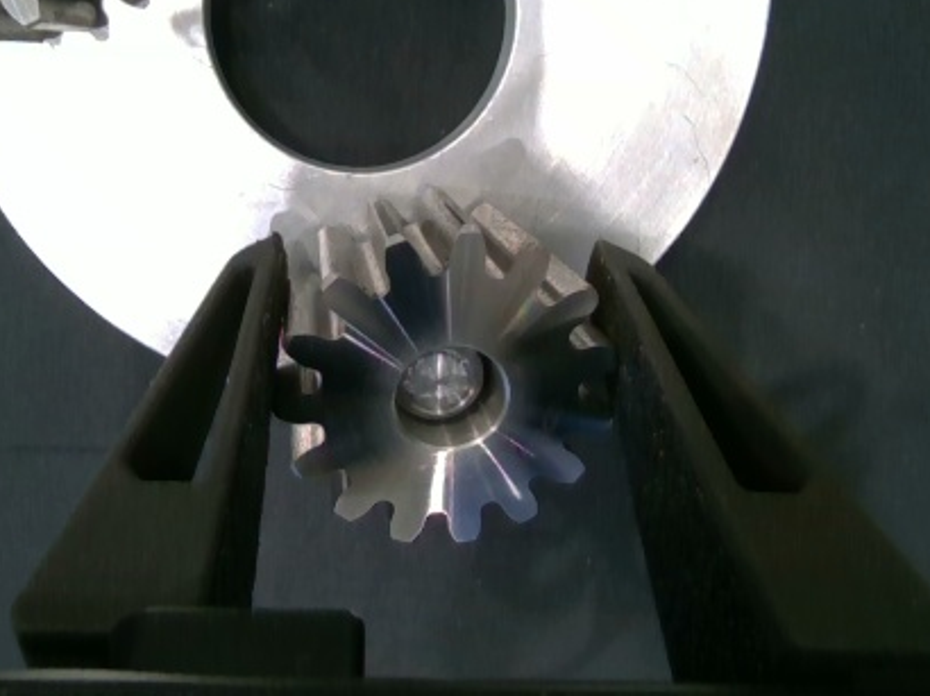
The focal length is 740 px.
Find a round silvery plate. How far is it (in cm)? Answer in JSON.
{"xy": [139, 177], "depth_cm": 13.0}
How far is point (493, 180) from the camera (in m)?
0.133
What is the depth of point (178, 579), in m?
0.067
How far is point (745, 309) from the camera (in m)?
0.154
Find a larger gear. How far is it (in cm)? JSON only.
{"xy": [447, 343], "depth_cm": 10.6}
